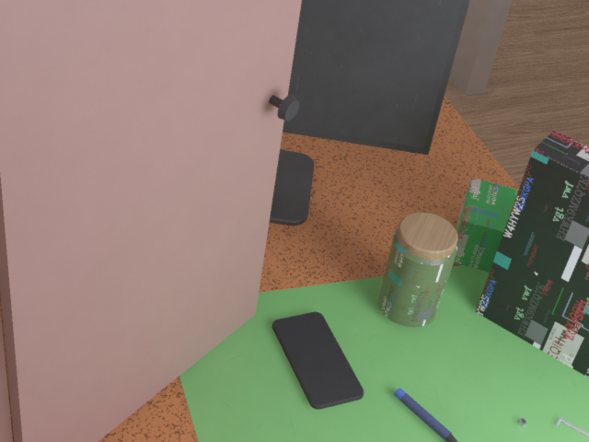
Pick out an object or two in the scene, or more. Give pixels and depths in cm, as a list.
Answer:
- marker (424,415): 122.1 cm
- jar (417,269): 127.0 cm

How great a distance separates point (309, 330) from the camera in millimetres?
1307

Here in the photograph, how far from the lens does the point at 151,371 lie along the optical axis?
116.4 cm

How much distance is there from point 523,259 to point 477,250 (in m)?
0.144

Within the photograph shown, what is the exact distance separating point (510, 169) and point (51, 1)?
2216 millimetres

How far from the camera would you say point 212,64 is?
3.111 ft

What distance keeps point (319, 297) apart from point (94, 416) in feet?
1.244

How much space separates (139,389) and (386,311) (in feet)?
1.175

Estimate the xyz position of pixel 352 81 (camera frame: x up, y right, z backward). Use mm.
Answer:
(193, 81, -1392)

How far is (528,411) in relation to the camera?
1262mm

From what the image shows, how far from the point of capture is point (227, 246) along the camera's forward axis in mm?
1161

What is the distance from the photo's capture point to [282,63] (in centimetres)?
105.2

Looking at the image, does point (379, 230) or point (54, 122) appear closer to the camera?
point (54, 122)

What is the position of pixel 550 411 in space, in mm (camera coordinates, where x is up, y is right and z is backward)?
(-239, 323, -1267)

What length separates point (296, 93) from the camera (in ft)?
4.638

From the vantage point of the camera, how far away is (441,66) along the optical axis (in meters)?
1.364

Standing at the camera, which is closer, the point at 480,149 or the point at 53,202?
the point at 53,202
